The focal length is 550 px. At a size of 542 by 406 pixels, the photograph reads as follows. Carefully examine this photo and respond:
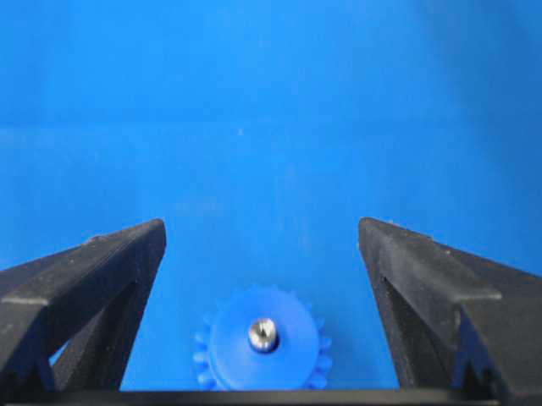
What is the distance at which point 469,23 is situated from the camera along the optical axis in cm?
42.2

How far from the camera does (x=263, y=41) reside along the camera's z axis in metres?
0.399

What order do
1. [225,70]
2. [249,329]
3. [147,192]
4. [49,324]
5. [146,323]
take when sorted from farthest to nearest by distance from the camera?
[225,70]
[147,192]
[146,323]
[249,329]
[49,324]

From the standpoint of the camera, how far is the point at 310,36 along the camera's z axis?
405 millimetres

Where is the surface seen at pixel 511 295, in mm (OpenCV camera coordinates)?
(40, 14, 89)

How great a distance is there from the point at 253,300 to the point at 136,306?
11.5 centimetres

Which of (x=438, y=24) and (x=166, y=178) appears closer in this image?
(x=166, y=178)

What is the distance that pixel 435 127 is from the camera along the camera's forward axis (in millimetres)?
365

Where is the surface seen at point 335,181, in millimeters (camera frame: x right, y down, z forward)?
(42, -18, 338)

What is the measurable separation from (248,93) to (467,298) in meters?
0.303

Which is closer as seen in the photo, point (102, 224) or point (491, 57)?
point (102, 224)

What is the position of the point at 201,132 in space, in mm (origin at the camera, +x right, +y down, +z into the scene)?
(-43, -50, 353)

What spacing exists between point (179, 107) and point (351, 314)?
174 mm

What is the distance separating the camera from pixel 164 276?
0.300 m

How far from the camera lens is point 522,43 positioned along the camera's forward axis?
41.3cm

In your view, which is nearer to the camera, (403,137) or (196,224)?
(196,224)

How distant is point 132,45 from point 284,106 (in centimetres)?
12.0

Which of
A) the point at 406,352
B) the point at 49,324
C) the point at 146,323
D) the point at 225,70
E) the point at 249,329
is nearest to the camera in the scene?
the point at 49,324

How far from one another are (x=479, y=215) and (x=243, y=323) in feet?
0.558

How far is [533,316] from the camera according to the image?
0.270 ft

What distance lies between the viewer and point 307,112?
1.202 feet

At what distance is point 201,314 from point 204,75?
6.79 inches

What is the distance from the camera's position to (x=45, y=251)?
0.304 metres
